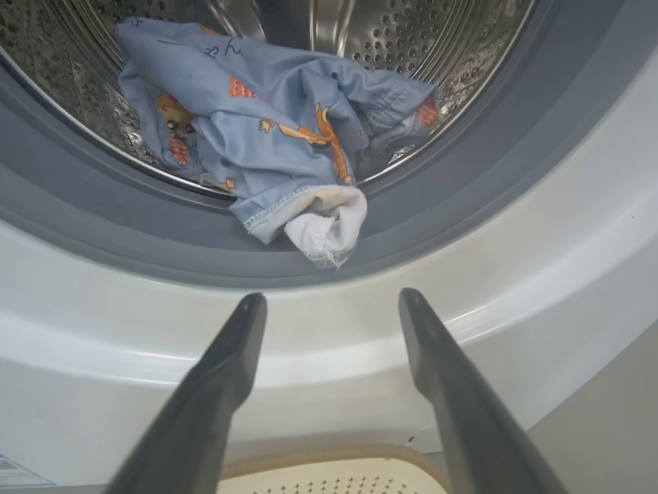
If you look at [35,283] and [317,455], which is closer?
[35,283]

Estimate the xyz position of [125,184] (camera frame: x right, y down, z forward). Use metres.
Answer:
(-0.122, -0.037, 0.201)

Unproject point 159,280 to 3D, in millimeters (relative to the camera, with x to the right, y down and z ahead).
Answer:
(-92, 18, 184)

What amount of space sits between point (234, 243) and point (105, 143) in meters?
0.120

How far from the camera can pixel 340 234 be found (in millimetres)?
152

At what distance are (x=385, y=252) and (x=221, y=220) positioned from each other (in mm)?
101

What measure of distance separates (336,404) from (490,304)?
0.424 ft

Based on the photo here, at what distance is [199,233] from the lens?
186 millimetres

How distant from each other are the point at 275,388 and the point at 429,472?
137 mm

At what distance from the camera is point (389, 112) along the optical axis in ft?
0.747

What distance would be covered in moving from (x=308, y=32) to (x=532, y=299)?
0.393m

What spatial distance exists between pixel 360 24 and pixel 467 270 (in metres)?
0.362

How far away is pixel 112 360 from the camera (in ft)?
0.649

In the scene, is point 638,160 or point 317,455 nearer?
point 638,160

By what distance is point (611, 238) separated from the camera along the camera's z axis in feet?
0.531

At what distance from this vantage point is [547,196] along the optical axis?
15.5cm

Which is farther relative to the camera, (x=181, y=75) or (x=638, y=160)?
(x=181, y=75)

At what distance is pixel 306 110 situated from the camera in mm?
212

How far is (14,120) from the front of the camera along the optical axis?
0.538 ft

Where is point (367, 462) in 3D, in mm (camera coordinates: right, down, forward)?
(29, 165, 258)

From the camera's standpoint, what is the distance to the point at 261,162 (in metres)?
0.185
